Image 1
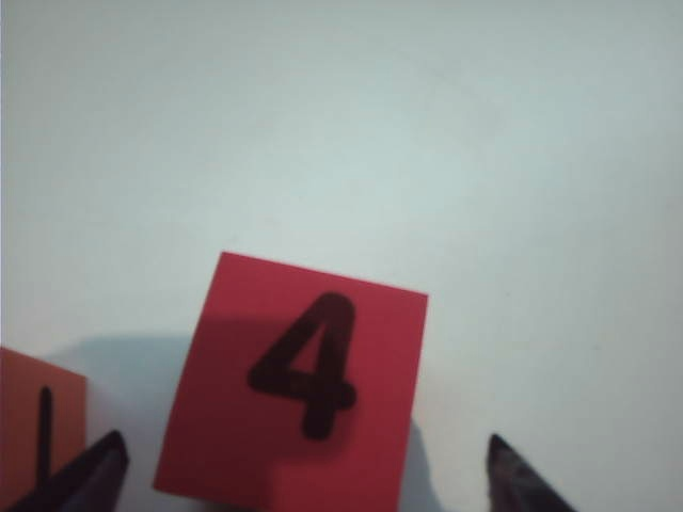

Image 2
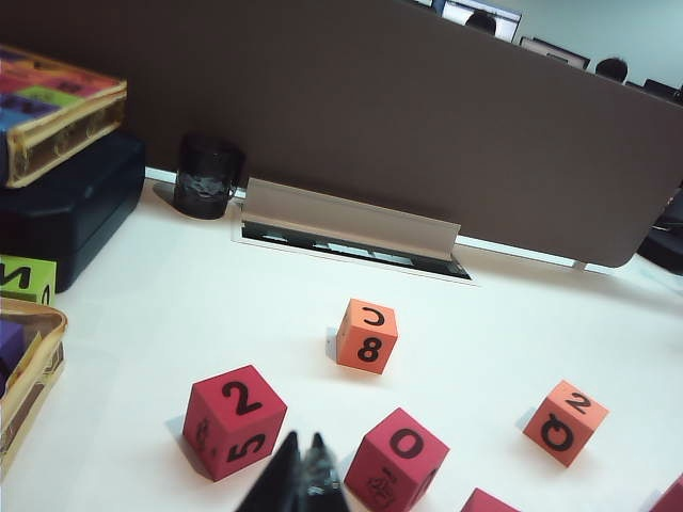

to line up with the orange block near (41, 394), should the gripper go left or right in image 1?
left
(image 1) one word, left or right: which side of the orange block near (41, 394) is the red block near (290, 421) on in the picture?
right
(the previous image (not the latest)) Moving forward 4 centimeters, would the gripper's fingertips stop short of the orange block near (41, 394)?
nope
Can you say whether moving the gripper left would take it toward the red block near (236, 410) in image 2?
yep
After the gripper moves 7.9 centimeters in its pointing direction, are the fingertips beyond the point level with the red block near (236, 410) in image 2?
nope
